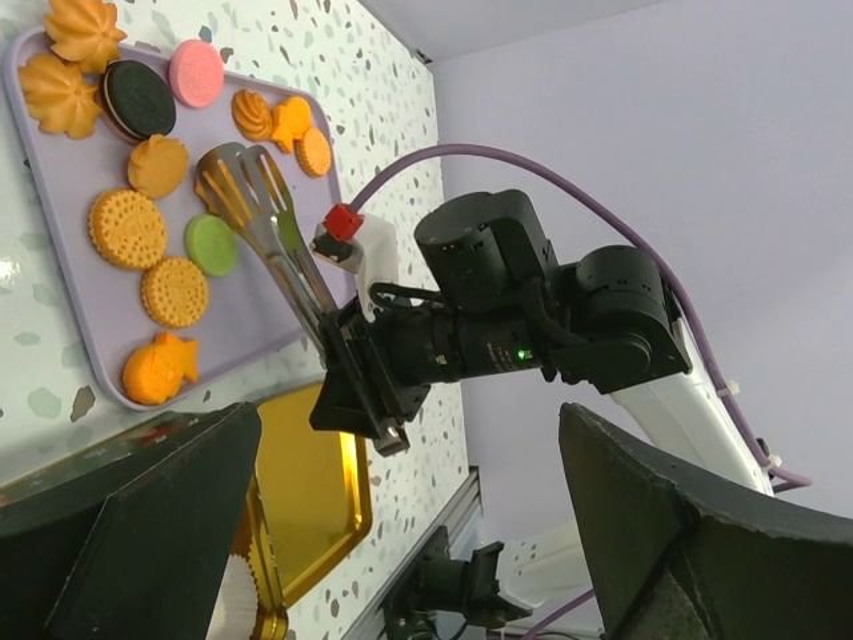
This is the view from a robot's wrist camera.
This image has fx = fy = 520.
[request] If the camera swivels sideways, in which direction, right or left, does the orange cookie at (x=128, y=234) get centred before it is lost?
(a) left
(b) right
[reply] a
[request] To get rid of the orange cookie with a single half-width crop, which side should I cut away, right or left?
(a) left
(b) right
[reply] a
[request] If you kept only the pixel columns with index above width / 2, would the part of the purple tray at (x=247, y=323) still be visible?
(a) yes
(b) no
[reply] b
